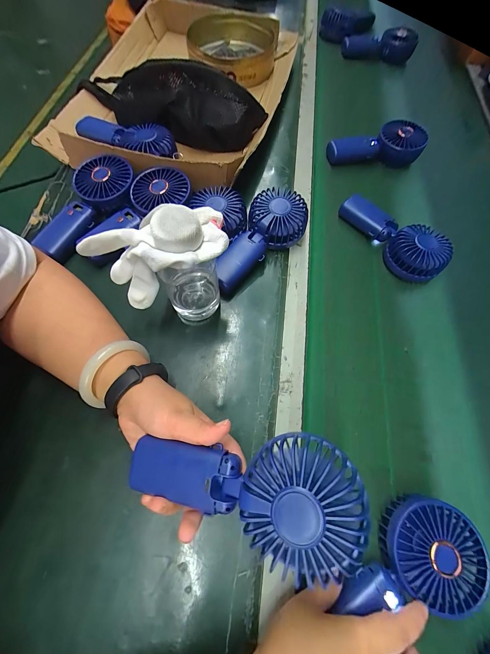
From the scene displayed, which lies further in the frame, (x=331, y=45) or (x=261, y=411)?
(x=331, y=45)

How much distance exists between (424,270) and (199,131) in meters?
0.431

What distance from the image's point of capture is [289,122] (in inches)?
20.19

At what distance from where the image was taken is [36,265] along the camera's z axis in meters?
0.276

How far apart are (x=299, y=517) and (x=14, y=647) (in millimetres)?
290

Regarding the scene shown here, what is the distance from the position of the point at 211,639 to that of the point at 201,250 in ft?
1.138

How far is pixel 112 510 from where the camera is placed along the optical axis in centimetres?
26.0

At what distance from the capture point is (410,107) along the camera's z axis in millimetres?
827

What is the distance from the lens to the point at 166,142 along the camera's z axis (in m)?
0.414

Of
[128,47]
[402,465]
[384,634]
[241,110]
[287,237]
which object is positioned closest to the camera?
[384,634]

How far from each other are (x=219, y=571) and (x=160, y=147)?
0.555m

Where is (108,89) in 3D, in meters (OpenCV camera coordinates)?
(-0.253, -0.439, 0.472)

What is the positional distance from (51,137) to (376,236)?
55.8cm

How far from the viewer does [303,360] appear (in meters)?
0.335

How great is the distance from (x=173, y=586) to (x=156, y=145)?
1.845ft

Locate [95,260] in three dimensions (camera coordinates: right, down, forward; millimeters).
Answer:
(-213, -94, 365)

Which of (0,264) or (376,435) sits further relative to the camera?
(376,435)

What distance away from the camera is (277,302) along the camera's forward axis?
0.363 meters

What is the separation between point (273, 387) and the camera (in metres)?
0.315

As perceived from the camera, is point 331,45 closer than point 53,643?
No

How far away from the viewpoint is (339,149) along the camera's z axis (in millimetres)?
485

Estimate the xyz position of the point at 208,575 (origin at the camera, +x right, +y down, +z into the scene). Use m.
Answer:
(-0.035, 0.236, 0.243)

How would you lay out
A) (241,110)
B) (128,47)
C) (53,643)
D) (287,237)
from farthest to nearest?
(128,47) > (241,110) > (287,237) > (53,643)
